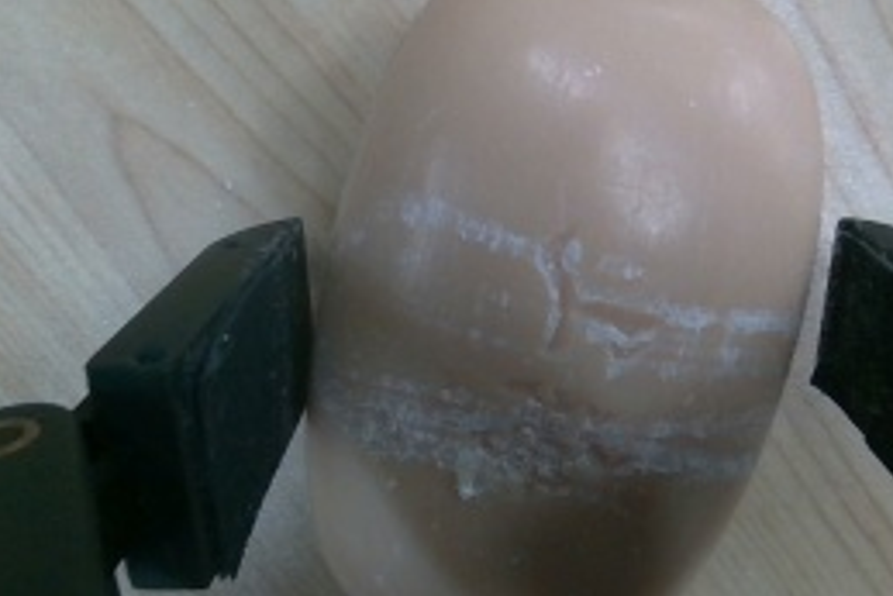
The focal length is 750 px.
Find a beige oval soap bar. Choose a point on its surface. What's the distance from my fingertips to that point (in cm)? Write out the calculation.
Where the fingertips would meet: at (585, 287), depth ~ 11.2 cm
Beige oval soap bar: at (574, 229), depth ~ 7.2 cm
Ahead = object depth - fingertip depth = 7.2 - 11.2 = -4.0 cm
Right of the fingertips ~ -0.4 cm
Down from the fingertips ~ -0.8 cm
Distance = sqrt(ahead**2 + right**2 + down**2) = sqrt((-4.0)**2 + (-0.4)**2 + (-0.8)**2) = 4.1 cm
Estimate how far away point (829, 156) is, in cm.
10.6
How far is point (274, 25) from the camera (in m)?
0.100
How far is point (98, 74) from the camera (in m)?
0.100
